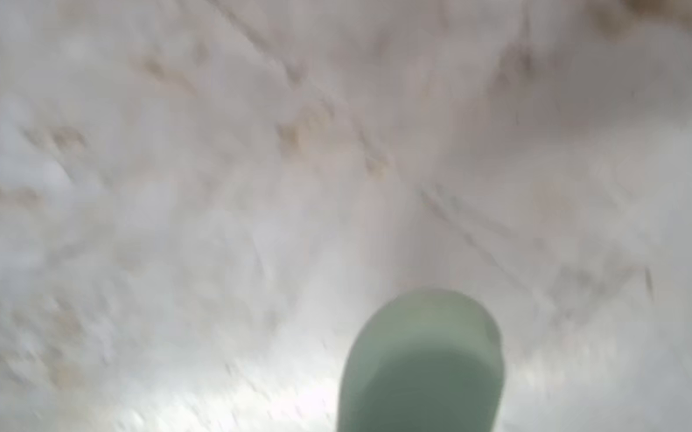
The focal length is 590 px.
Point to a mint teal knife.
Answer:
(418, 378)

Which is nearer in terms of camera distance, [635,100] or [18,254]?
[635,100]

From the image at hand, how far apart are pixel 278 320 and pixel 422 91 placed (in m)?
0.071

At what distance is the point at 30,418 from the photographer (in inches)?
7.39

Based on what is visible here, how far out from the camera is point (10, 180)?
0.169 m

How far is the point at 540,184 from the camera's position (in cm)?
15.1

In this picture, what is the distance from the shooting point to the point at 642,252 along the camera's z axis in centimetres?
15.2

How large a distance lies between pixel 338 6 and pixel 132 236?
81mm

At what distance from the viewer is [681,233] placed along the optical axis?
0.149 meters

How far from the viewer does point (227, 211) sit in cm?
16.4

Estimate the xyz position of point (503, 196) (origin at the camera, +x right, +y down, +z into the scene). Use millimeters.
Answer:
(42, -5, 153)

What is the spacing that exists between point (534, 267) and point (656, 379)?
4.6 cm

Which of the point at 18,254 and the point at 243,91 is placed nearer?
the point at 243,91

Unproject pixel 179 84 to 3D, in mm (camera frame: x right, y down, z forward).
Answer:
(-42, -33, 156)

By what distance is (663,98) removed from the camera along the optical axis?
5.54 inches

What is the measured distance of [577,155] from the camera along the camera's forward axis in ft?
0.484

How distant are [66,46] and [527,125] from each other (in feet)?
0.395

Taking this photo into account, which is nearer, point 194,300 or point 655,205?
point 655,205
